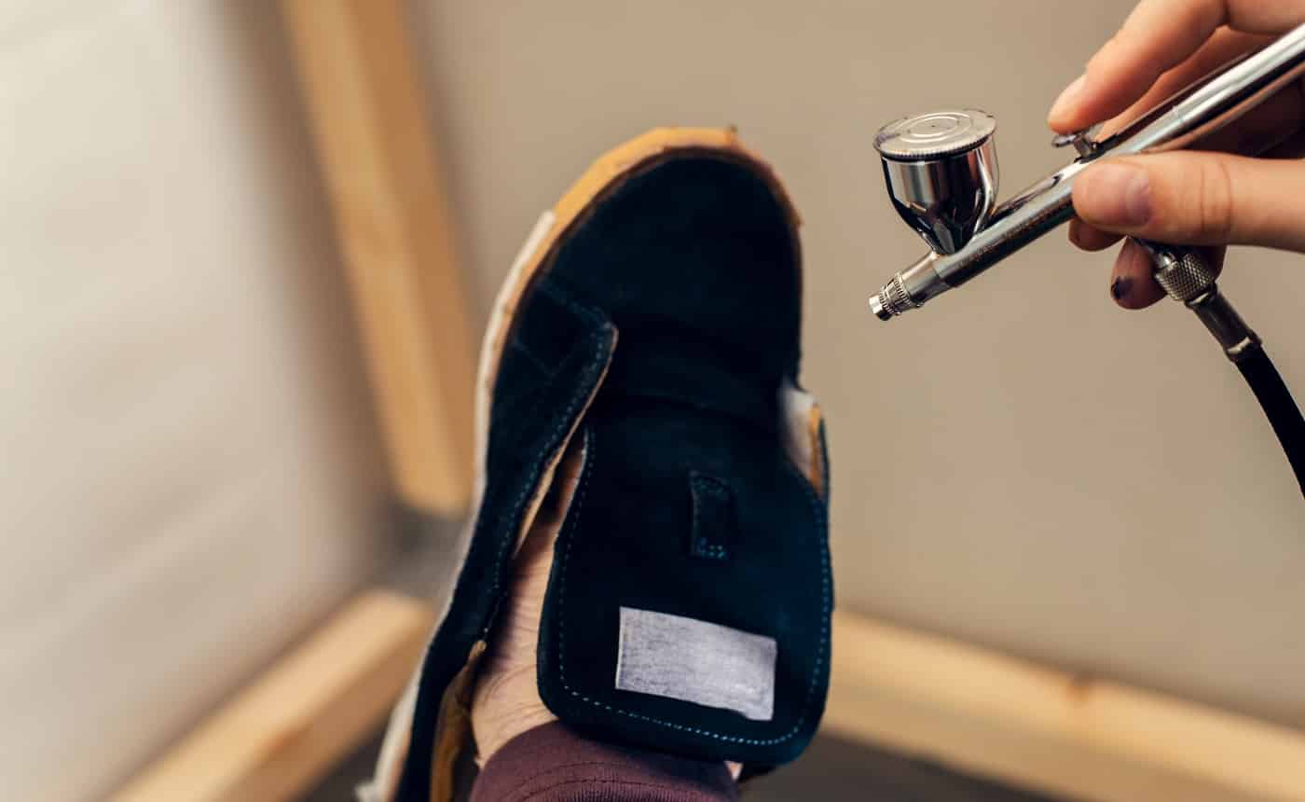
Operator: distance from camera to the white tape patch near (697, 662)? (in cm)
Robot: Roughly 60.2 centimeters from the viewpoint.
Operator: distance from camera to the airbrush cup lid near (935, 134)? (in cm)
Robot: Roughly 49.6 centimeters from the viewpoint.
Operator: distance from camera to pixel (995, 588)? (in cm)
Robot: Roughly 82.8 centimeters from the viewpoint.
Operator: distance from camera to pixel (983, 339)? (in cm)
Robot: Roughly 75.1 centimeters from the viewpoint.
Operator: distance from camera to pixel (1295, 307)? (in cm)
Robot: Roughly 67.6 centimeters from the viewpoint.
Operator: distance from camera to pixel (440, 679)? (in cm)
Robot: Roughly 61.7 centimeters from the viewpoint.
